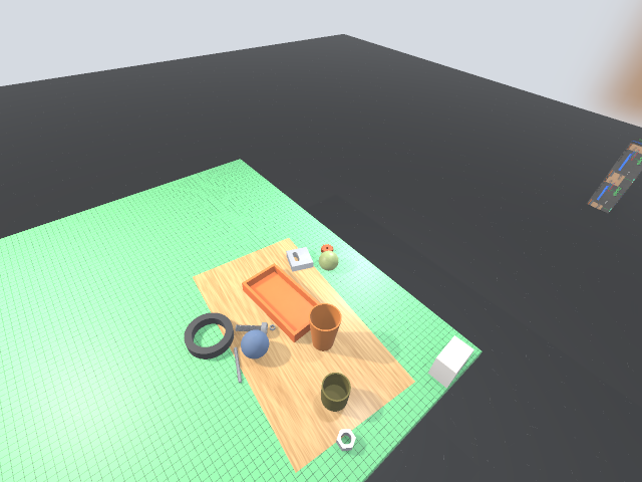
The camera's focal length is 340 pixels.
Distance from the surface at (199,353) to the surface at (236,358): 8 cm
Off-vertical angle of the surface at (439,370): 0°
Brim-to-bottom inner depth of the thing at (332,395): 5 cm
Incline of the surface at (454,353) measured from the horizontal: 0°
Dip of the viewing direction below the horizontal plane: 43°
